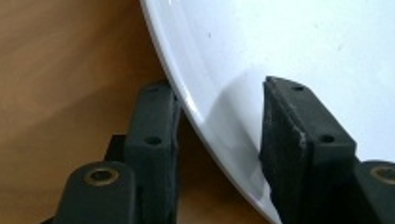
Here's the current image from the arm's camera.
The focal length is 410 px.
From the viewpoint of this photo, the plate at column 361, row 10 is one hundred sixty-two millimetres away.
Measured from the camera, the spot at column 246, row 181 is one hundred three millimetres away.
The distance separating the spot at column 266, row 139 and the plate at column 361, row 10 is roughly ninety millimetres.
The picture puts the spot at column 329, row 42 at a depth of one hundred fifty-one millimetres.
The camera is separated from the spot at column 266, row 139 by one hundred one millimetres.
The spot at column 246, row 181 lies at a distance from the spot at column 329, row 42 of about seventy-three millimetres.
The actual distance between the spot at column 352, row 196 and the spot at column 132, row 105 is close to seventy-one millimetres.
